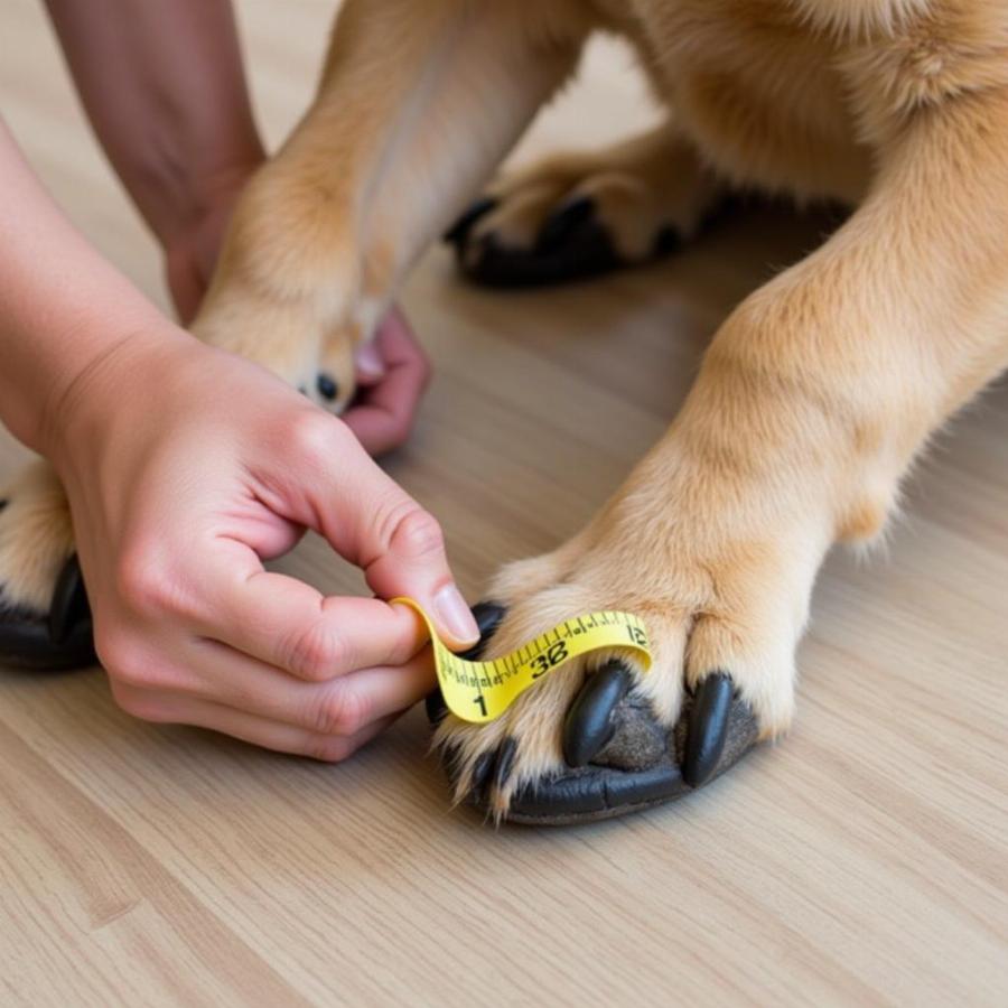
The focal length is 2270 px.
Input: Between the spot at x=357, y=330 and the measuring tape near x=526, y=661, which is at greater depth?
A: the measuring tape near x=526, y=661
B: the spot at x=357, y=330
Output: B
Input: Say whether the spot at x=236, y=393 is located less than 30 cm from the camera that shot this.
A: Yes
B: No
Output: B
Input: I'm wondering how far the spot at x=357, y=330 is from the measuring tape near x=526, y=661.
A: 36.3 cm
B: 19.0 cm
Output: B
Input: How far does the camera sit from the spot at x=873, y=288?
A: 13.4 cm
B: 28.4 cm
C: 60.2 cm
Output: C
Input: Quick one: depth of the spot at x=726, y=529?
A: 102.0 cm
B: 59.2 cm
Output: B
